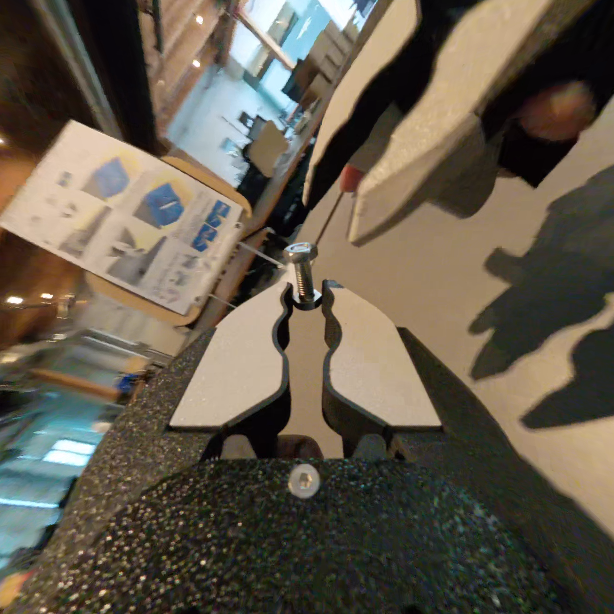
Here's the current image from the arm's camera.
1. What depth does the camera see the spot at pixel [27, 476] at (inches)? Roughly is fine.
188 inches.
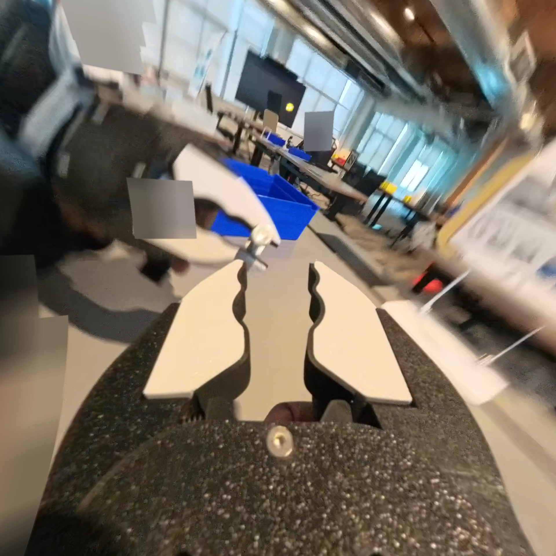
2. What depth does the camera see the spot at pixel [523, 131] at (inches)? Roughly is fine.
176 inches.
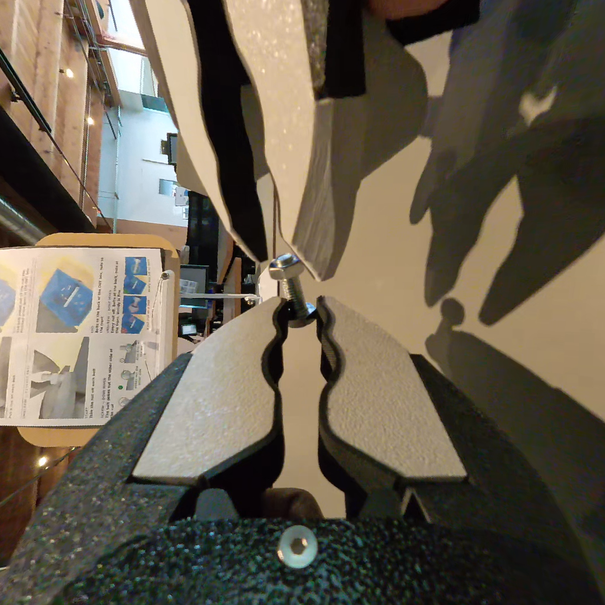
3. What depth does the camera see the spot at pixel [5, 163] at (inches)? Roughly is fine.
129 inches.
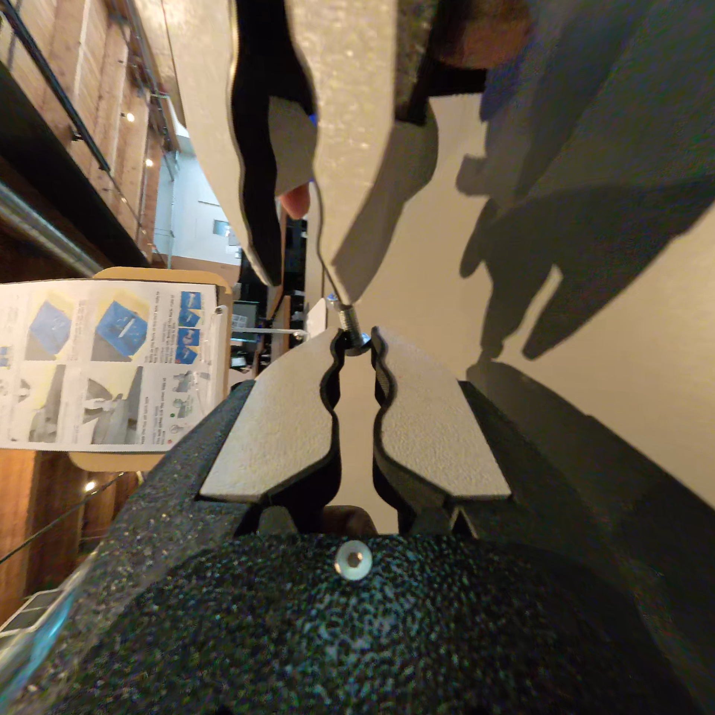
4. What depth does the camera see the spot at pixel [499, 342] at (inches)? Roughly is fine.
6 inches.
